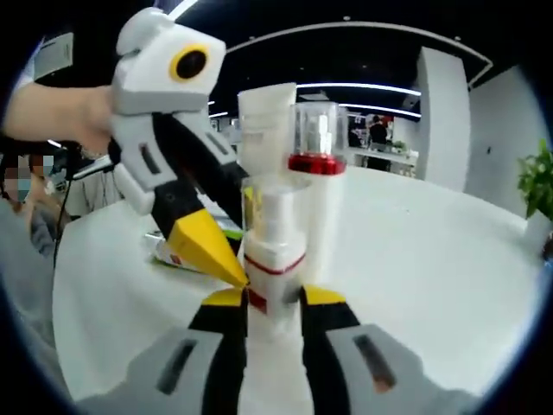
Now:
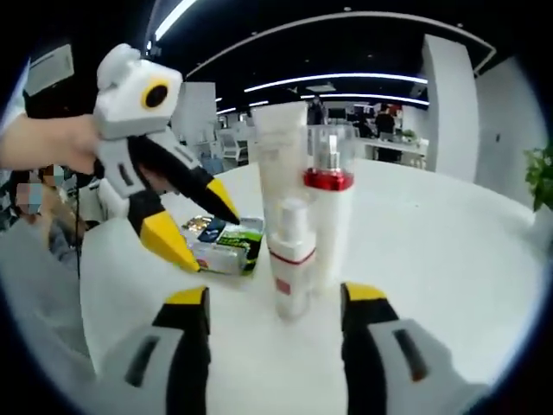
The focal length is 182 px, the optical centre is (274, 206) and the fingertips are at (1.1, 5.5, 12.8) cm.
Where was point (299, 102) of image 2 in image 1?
[288, 84]
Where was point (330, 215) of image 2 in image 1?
[318, 203]
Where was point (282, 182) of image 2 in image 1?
[265, 168]
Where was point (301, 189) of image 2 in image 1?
[287, 174]
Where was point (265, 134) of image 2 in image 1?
[251, 116]
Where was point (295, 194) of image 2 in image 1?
[279, 178]
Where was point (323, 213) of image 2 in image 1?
[310, 201]
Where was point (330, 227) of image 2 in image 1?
[318, 218]
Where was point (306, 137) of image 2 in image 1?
[294, 116]
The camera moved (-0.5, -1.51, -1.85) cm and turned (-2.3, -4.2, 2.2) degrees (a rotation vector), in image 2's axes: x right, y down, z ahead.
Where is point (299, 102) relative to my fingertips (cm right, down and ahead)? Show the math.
In image 1: (288, 84)
Lens distortion: too large to triangulate
Estimated depth ≈ 13.5 cm
Right of the camera ≈ 2.1 cm
Down from the camera ≈ -8.8 cm
From the fingertips = (right, down, depth) − fingertips = (2.1, -8.8, 13.5) − (1.1, 5.5, 12.8) = (1.0, -14.3, 0.7) cm
Between the fingers? no
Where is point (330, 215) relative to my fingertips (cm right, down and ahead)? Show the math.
In image 1: (318, 203)
Lens distortion: small
Corrected for the turn = (318, 203) rotated by (2.3, 4.2, -2.2) degrees = (332, 194)
Disparity in y = 194 − 215 = -21 px
Pixels from centre = 194 − 206 = -12 px
Depth = (focal length × move down − pixels from centre × move ahead) / disparity = (182 × (-1.51) − (-12) × (-1.85)) / (-21) = (-274.82 − 22.2) / (-21) = -297.02 / (-21) = 14.1 cm
Right of the camera ≈ 4.5 cm
Down from the camera ≈ 0.7 cm
From the fingertips = (right, down, depth) − fingertips = (4.5, 0.7, 14.1) − (1.1, 5.5, 12.8) = (3.4, -4.8, 1.3) cm
Between the fingers? no
